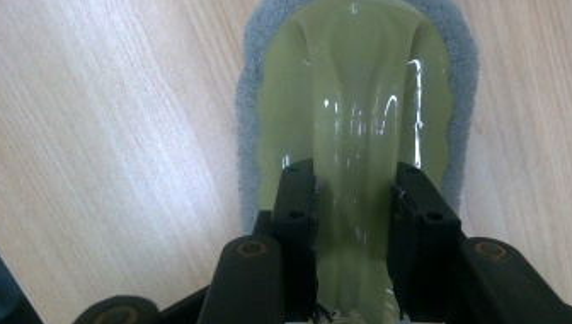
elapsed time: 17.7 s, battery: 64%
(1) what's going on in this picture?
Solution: a black gripper is holding the shiny olive-green plastic handle of a scrubber with a grey spongy edge, over a light wood-grain surface.
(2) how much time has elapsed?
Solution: 17.7 seconds have elapsed.
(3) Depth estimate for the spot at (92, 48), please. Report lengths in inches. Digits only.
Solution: 7.1
